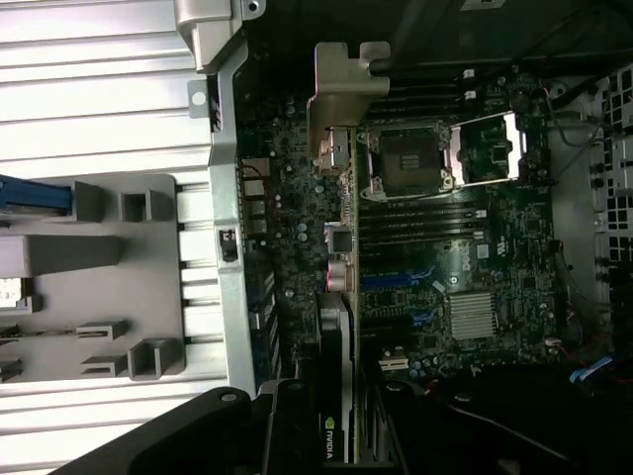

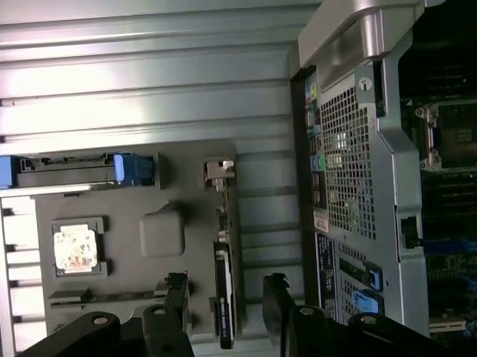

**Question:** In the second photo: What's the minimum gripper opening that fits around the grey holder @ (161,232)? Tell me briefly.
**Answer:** The grey holder @ (161,232) is approximately 2.9 centimeters in width.

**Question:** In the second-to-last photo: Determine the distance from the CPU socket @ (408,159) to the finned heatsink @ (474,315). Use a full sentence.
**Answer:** A straight line from the CPU socket @ (408,159) to the finned heatsink @ (474,315) would be 16.8 centimeters long.

